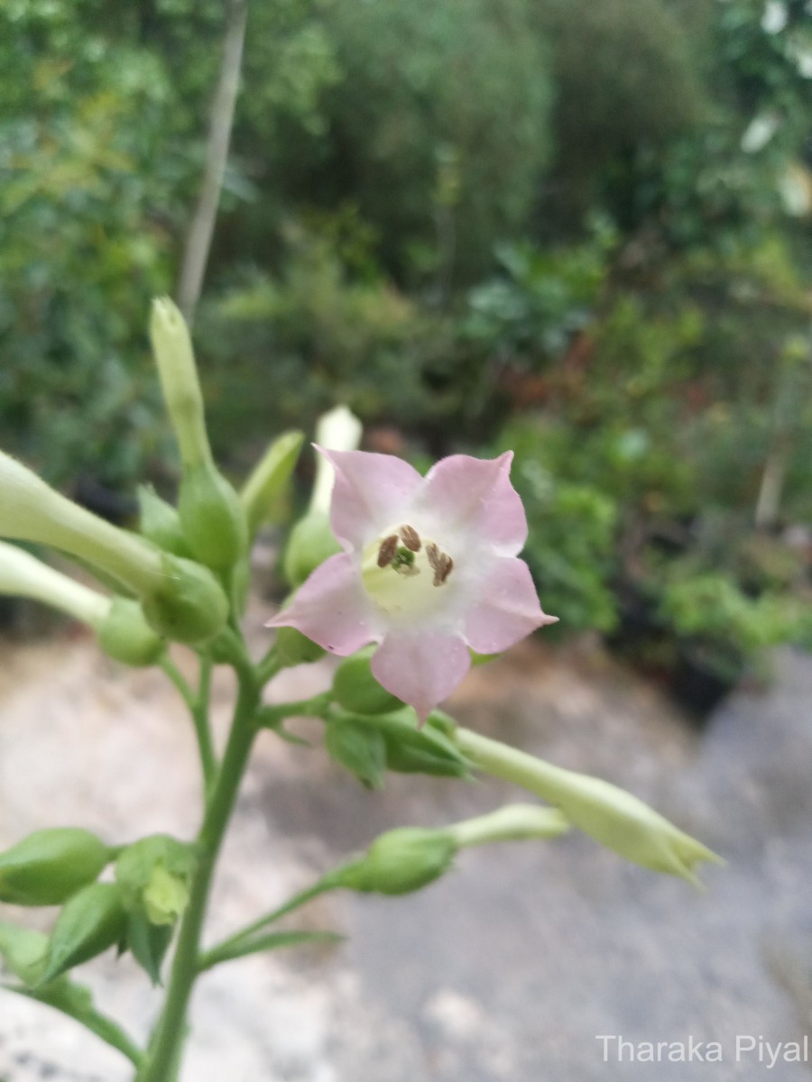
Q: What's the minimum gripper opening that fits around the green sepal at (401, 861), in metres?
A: 0.009 metres.
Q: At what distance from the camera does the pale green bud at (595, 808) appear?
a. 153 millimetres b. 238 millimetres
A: a.
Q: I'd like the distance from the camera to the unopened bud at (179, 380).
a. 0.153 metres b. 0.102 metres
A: a.
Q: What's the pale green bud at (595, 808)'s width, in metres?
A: 0.007 metres.
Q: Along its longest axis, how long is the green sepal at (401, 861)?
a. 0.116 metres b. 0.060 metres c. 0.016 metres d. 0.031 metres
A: c.
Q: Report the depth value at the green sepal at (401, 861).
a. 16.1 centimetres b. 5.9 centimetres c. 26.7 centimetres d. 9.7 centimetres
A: a.
